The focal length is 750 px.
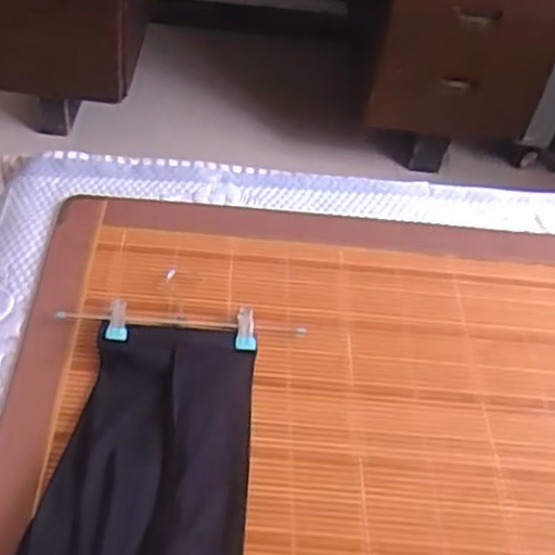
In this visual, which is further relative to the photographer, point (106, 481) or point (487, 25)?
point (487, 25)

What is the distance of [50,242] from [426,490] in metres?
0.532

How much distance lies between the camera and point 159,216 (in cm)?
102.4

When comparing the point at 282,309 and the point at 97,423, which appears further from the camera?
the point at 282,309

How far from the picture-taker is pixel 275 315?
37.20 inches

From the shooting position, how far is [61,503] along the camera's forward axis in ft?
2.434

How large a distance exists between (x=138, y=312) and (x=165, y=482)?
0.222 m

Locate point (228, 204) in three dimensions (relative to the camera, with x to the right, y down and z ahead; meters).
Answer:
(-0.071, -0.104, 1.066)

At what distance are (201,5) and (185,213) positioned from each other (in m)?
1.350

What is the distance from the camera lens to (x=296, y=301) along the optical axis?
96.3 cm

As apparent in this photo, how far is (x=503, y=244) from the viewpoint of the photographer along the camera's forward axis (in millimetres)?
1090

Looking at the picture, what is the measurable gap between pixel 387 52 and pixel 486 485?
3.699 ft

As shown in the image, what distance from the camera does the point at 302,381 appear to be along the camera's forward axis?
896 millimetres

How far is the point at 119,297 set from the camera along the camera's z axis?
36.35 inches

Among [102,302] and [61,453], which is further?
[102,302]

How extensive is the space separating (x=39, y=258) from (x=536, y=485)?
0.624m

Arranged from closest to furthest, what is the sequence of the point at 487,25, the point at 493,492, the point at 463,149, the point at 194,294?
1. the point at 493,492
2. the point at 194,294
3. the point at 487,25
4. the point at 463,149

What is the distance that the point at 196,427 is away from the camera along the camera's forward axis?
0.818m

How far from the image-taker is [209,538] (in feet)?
2.489

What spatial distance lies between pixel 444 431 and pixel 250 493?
228mm

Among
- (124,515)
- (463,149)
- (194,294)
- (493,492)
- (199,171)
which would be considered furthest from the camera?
(463,149)

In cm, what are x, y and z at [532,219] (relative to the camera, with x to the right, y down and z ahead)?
(36.2, -8.8, 112.7)

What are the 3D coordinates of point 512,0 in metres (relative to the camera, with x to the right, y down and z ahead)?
(0.462, -0.546, 1.478)
